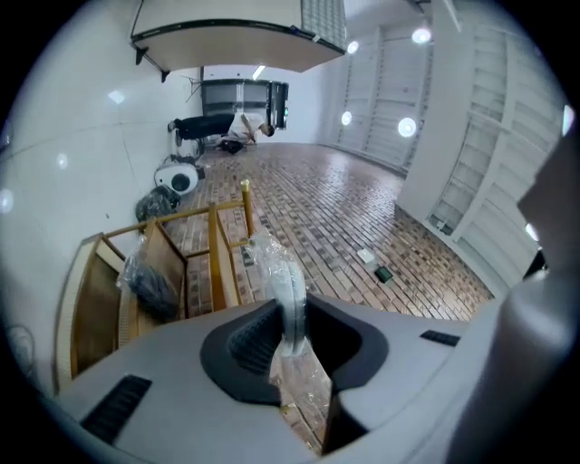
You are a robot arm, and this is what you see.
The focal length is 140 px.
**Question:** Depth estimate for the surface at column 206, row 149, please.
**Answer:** 2.76 meters.

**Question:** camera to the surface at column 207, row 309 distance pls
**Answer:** 0.49 meters.

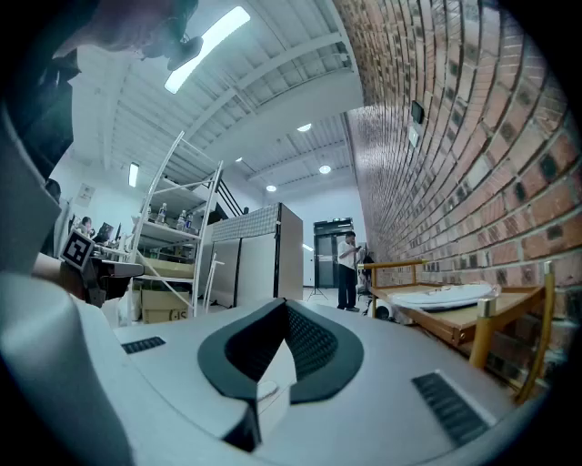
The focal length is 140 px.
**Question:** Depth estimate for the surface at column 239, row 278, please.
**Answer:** 2.23 meters.

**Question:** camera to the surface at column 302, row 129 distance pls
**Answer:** 3.69 meters.

